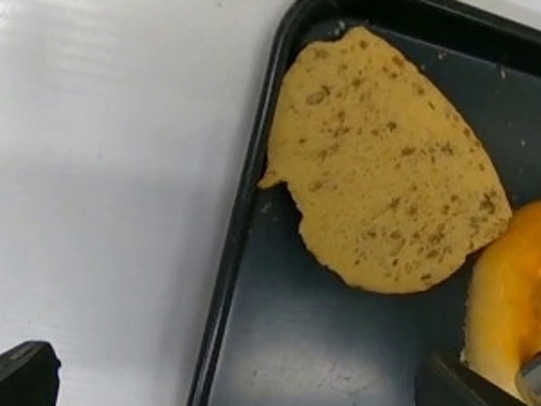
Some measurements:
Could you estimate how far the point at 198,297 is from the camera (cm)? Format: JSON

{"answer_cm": 31.8}

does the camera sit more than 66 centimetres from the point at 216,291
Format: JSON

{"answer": false}

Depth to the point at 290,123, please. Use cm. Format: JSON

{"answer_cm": 29.3}

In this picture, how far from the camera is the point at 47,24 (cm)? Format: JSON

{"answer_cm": 27.6}

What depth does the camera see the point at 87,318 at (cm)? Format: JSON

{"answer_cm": 30.3}

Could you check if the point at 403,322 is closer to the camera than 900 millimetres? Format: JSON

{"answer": true}

